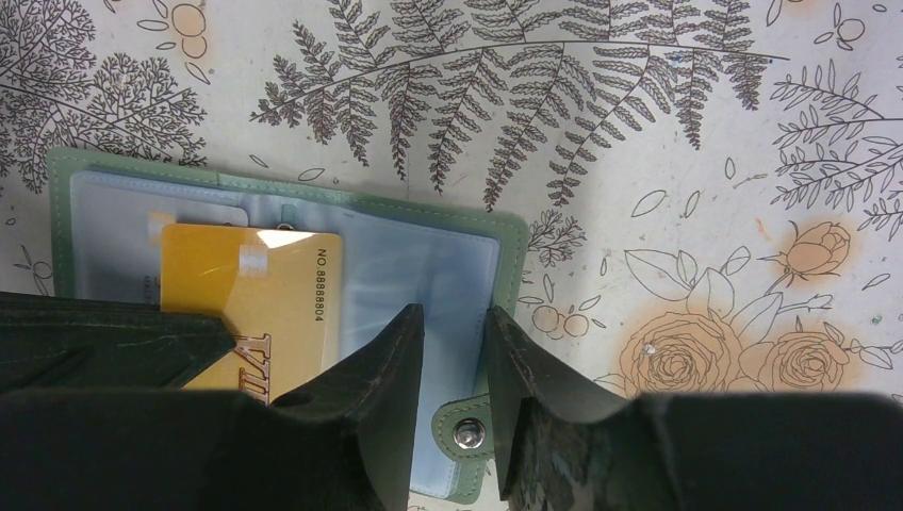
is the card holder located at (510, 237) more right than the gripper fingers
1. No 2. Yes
2.

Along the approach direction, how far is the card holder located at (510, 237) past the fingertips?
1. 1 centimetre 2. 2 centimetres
2.

